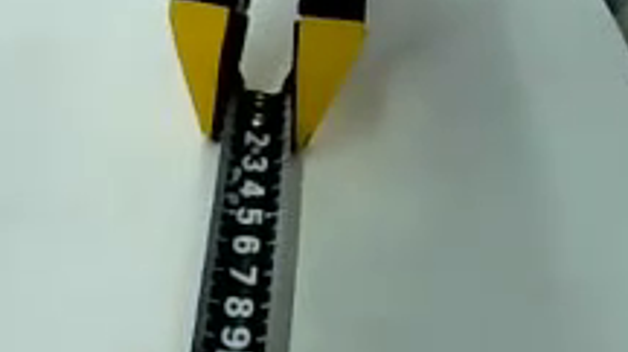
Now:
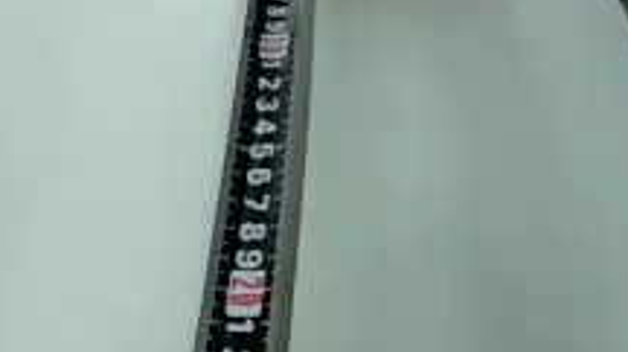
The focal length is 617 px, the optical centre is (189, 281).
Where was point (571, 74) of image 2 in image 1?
[560, 87]
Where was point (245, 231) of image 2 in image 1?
[240, 243]
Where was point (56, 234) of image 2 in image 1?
[54, 248]
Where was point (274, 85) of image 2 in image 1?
moved
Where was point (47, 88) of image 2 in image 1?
[46, 107]
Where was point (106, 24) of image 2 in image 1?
[103, 45]
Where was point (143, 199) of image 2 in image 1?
[140, 214]
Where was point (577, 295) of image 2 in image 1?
[569, 302]
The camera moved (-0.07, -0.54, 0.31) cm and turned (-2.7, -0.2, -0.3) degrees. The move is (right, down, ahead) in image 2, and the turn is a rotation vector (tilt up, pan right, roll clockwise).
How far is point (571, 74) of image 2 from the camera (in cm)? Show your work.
Same point in image 1: (560, 87)
Lens distortion: too large to triangulate
Depth by eye ≈ 23.2 cm
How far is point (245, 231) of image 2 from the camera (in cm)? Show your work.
Same point in image 1: (240, 243)
Lens distortion: small
Without the rotation = (240, 243) rotated by (2.7, 0.2, 0.3) degrees = (243, 214)
Parallax in y = 214 − 231 = -17 px
Pixels from centre = 214 − 281 = -67 px
Depth = (focal length × move down − pixels from centre × move ahead) / parallax = (617 × (-0.54) − (-67) × 0.31) / (-17) = (-333.18 − (-20.77)) / (-17) = -312.41 / (-17) = 18.4 cm
